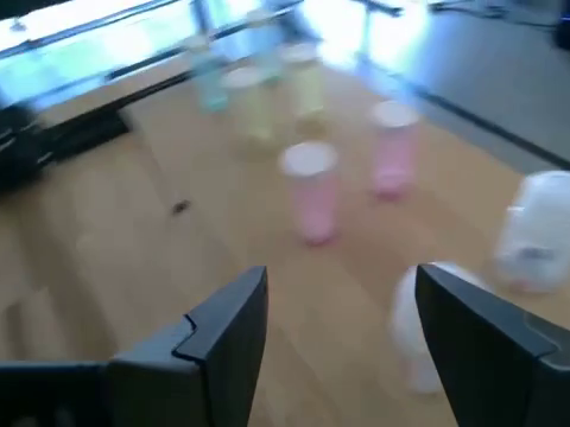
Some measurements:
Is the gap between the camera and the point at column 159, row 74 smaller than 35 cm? no
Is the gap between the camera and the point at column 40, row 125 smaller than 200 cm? yes
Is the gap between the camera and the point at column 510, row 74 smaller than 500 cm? yes
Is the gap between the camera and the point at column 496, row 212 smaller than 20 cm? no
